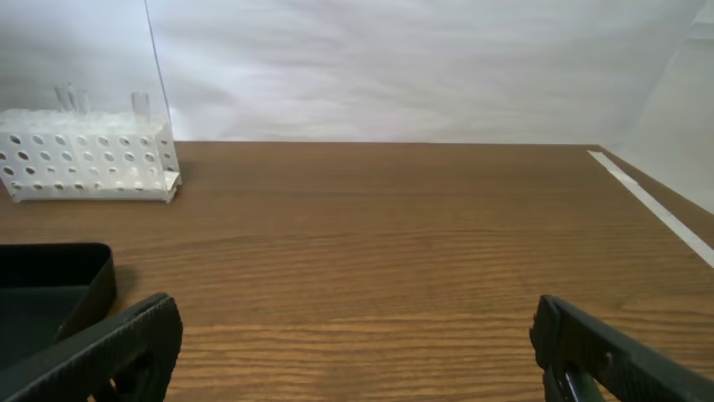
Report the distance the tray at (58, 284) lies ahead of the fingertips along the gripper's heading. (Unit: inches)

Roughly 6.8 inches.

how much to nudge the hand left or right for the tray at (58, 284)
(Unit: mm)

267 millimeters to the left, roughly.

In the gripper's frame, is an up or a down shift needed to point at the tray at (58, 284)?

It's down in the gripper's frame.

